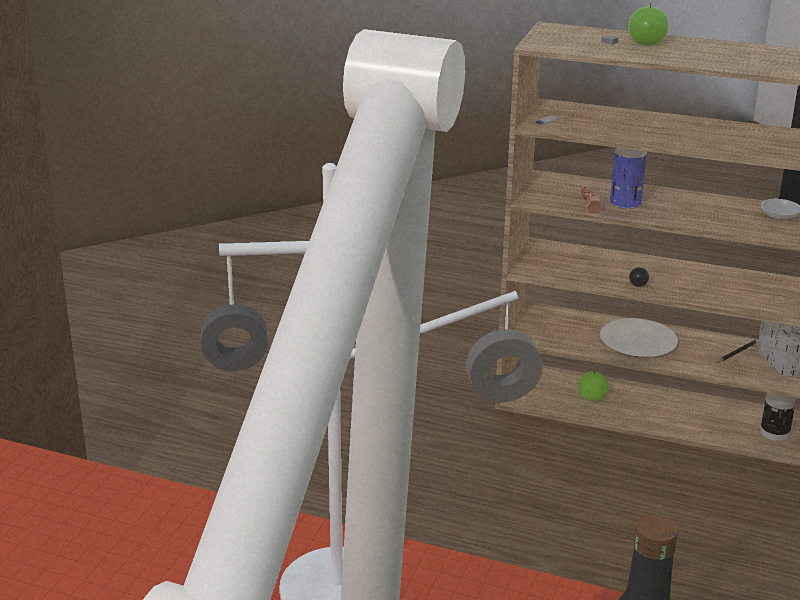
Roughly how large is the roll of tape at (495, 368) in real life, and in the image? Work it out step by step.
True size ≈ 6.7 cm
Edge pixels: (470, 379), (537, 352)
Size in the image = √((537 - 470)² + (379 - 352)²) = 72 px
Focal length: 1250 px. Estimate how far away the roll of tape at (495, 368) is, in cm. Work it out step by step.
Distance = focal length · true size / size in the image = 1250 · 6.7 / 72 = 116.3 cm
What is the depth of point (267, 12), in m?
3.559
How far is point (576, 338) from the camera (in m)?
2.827
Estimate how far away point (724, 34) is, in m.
4.360
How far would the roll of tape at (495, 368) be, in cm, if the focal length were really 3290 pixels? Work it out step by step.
Distance = focal length · true size / size in the image = 3290 · 6.7 / 72 = 306.2 cm
